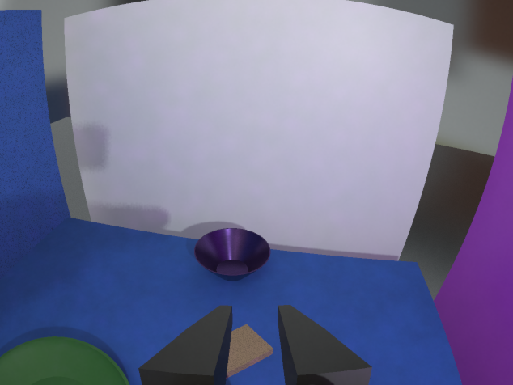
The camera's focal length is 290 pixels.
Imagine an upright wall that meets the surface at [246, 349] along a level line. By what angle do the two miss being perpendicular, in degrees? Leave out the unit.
13
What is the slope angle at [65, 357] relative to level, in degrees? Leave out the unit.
29
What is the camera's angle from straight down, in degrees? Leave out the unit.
63
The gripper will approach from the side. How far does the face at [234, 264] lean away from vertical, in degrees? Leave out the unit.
90
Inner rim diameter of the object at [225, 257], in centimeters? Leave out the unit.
14.5
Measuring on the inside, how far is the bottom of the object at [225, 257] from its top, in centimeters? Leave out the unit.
5.3
